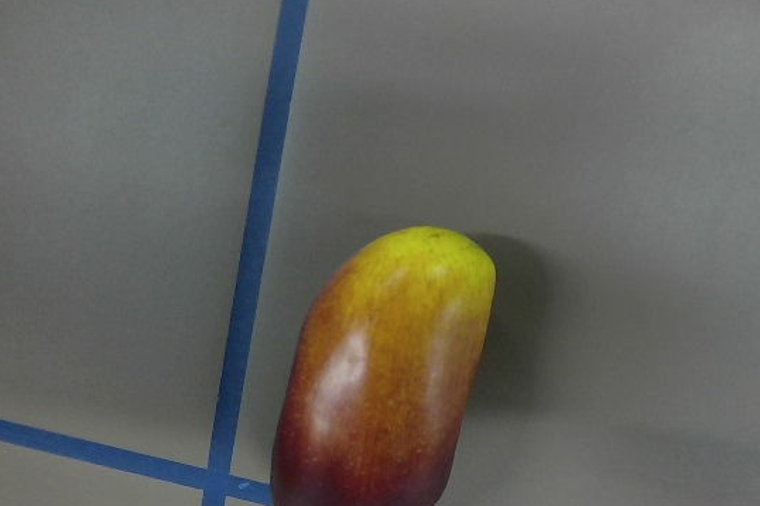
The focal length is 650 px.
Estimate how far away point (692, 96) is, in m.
0.232
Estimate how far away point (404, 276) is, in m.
0.203
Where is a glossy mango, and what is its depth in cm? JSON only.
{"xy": [383, 387], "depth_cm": 20.1}
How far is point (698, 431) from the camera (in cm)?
25.2
